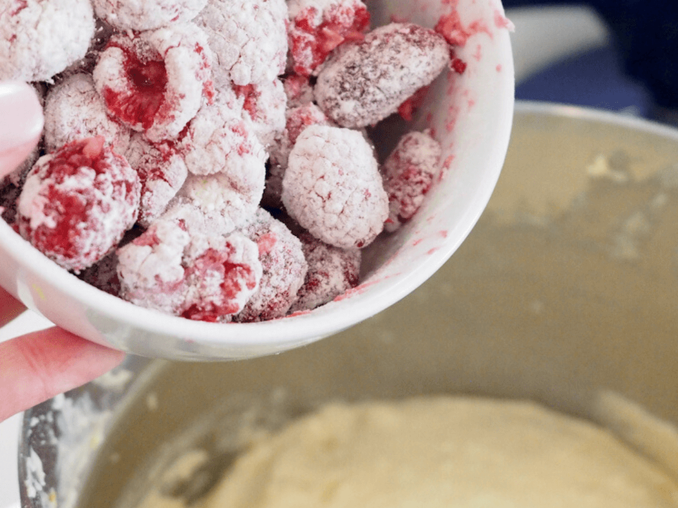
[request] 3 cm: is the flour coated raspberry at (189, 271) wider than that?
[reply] no
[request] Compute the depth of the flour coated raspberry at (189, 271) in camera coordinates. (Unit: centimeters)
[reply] 26.8
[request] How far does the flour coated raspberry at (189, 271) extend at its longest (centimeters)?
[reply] 2.5
